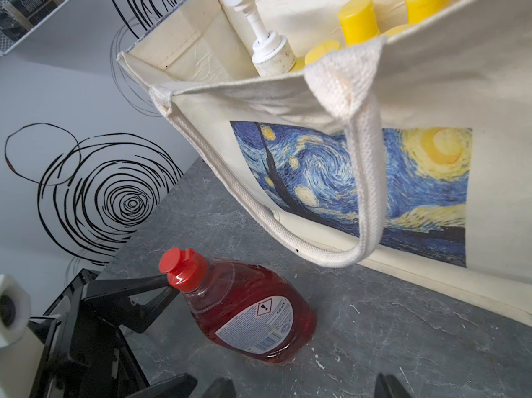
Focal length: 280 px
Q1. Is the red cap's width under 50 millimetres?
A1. Yes

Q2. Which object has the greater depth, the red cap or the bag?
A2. red cap

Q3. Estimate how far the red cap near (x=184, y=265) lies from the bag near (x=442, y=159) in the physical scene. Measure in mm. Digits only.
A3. 192

